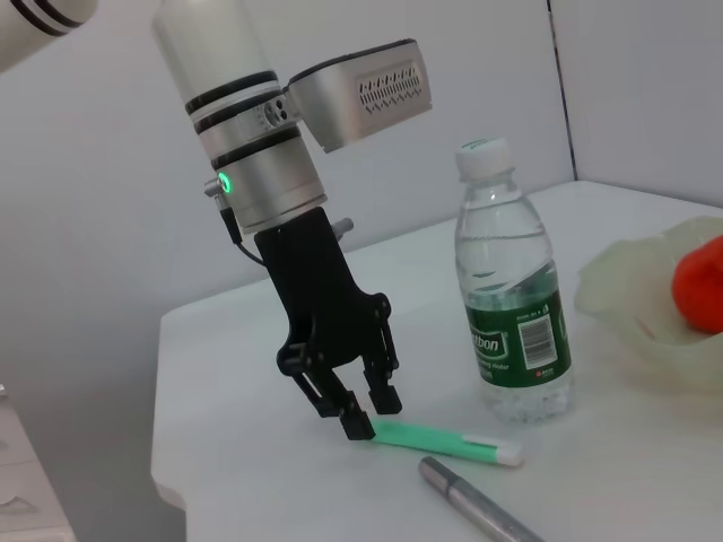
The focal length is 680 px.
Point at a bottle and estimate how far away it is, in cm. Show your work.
Location: (512, 311)
Edge pixels: (480, 140), (536, 420)
Apparent size = sqrt((536 - 480)**2 + (420 - 140)**2) = 286 px
Actual size ~ 17.8 cm
Depth = focal length * actual size / apparent size = 680 * 17.8 / 286 = 42.3 cm
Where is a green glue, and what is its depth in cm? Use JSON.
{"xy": [447, 443], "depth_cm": 42.5}
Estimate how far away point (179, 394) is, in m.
0.61
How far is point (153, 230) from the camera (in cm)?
84.0
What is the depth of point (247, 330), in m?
0.72
